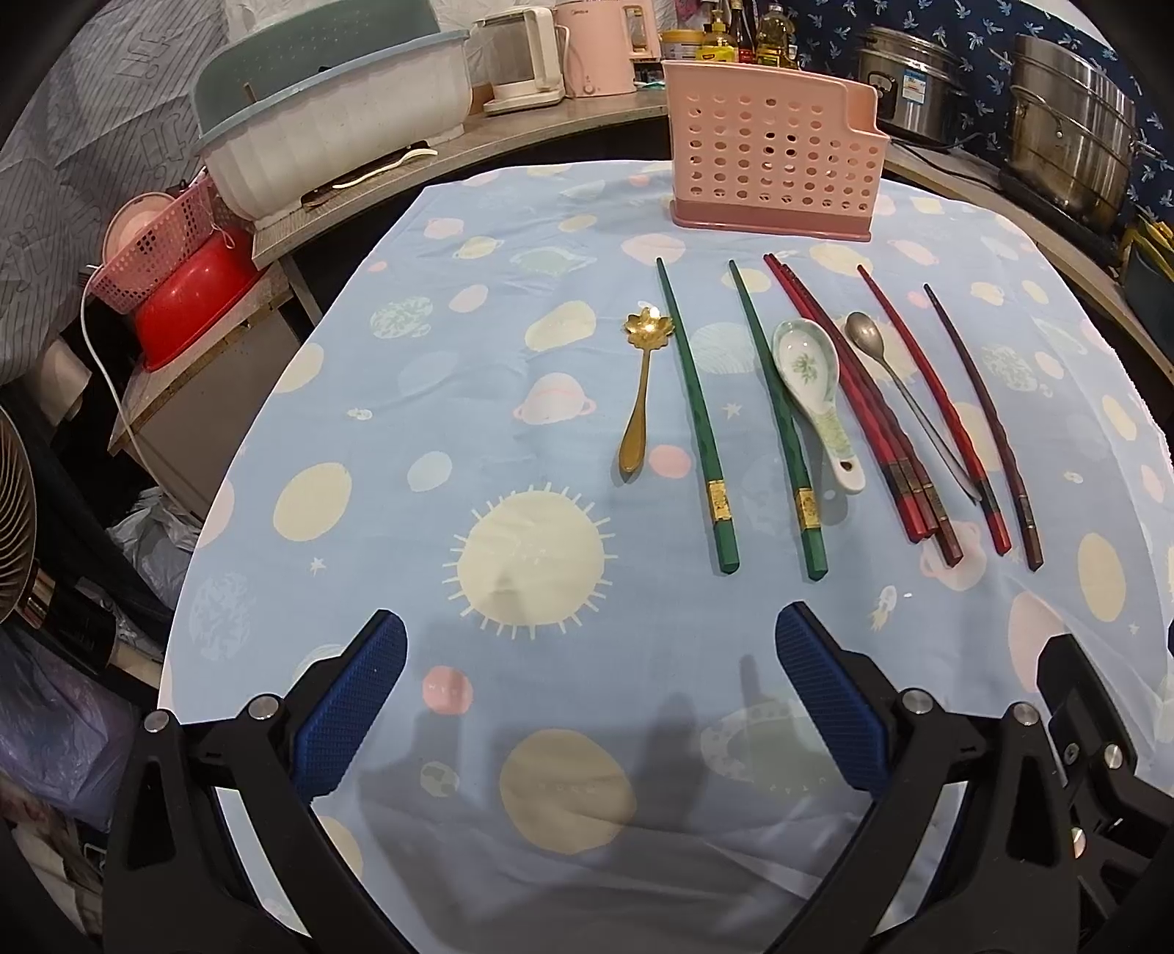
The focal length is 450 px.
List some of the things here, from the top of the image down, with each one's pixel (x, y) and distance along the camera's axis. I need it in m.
1. pink plastic basket: [768, 150]; 0.262 m
2. silver metal spoon: [861, 329]; 0.229 m
3. gold flower spoon: [648, 331]; 0.251 m
4. white ceramic spoon: [806, 359]; 0.220 m
5. green chopstick: [806, 503]; 0.176 m
6. red chopstick: [935, 518]; 0.160 m
7. red chopstick: [912, 520]; 0.162 m
8. green chopstick: [723, 530]; 0.175 m

